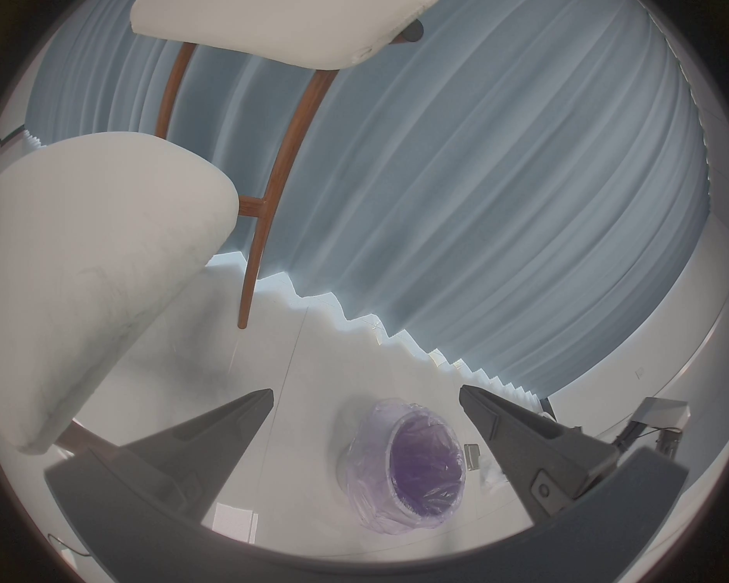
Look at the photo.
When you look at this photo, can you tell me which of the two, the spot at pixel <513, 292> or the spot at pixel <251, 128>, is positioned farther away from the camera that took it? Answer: spot at pixel <513, 292>
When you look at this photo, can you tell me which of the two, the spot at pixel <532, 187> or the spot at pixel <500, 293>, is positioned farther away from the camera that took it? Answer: spot at pixel <500, 293>
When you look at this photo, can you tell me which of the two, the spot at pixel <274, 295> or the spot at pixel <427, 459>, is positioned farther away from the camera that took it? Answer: spot at pixel <274, 295>
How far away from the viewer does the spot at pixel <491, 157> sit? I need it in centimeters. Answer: 38.2
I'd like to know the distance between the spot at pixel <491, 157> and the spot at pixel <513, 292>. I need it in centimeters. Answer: 54.8
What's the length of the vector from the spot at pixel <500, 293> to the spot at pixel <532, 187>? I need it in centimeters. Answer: 37.2
